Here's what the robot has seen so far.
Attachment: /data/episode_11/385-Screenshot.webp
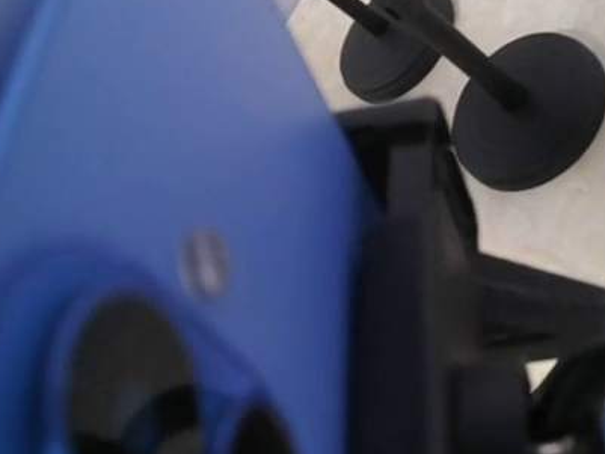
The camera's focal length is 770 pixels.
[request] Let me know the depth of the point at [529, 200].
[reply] 468 mm.
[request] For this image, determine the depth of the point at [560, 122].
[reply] 456 mm.
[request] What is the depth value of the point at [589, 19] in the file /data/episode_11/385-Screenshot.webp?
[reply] 486 mm.
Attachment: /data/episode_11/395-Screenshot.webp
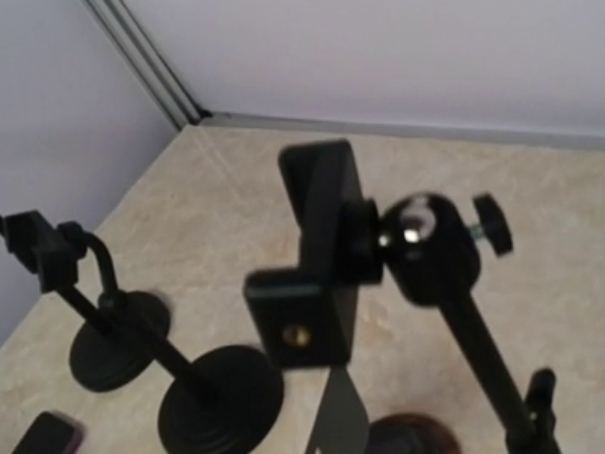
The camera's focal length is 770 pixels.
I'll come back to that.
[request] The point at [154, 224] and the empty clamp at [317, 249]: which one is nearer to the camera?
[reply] The empty clamp at [317, 249].
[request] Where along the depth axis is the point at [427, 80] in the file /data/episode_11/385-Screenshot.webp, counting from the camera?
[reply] 584 mm.
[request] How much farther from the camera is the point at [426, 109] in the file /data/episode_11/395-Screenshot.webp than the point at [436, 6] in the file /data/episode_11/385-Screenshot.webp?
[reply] 176 mm.
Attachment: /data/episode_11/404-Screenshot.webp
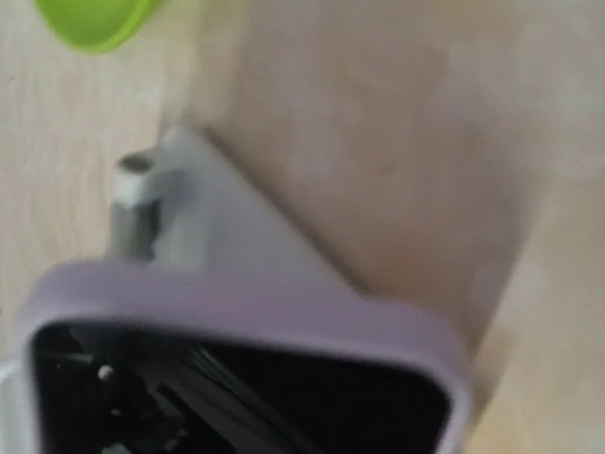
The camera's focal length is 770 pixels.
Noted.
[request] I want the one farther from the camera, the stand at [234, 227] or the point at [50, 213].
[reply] The point at [50, 213].
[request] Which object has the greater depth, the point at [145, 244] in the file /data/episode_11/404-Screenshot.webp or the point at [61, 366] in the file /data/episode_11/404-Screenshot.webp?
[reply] The point at [145, 244] in the file /data/episode_11/404-Screenshot.webp.
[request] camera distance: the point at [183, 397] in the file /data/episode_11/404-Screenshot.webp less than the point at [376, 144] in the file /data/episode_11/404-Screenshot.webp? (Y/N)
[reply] Y.
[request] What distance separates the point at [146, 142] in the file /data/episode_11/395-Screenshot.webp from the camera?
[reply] 1022 mm.
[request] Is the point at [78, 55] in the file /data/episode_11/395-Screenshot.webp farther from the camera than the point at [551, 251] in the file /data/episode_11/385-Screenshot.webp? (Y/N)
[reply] Y.
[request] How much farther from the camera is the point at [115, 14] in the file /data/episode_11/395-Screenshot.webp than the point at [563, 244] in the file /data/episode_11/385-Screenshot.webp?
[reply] 503 mm.
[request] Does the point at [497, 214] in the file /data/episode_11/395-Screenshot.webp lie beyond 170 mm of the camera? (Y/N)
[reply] Y.
